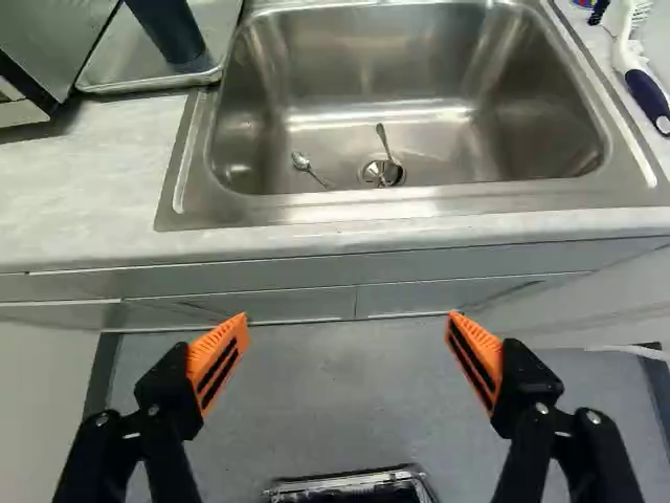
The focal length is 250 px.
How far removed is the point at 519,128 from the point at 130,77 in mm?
684

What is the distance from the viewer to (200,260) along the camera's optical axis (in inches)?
12.04

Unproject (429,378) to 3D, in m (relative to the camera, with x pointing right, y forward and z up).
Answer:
(0.342, 1.010, -0.479)

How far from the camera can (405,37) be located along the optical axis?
48.5 centimetres

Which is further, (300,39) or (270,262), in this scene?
(300,39)

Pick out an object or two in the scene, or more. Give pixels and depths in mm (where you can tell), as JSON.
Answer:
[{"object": "shallow tray", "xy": [216, 75], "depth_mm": 373}, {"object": "brush", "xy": [641, 82]}]

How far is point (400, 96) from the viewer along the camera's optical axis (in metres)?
0.588

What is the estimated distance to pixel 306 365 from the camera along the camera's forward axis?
1036 millimetres

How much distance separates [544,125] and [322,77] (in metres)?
0.442

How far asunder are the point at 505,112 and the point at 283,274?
56.3 cm

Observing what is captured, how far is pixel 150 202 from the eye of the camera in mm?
314

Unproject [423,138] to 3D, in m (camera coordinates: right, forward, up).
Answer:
(0.187, 0.599, 0.291)

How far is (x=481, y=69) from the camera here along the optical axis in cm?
53.2

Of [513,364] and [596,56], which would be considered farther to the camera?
[596,56]

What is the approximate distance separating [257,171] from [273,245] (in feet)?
0.774

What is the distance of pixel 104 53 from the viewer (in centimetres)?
36.9

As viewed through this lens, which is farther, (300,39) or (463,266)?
(300,39)

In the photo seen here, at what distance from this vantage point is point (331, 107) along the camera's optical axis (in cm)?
59.4
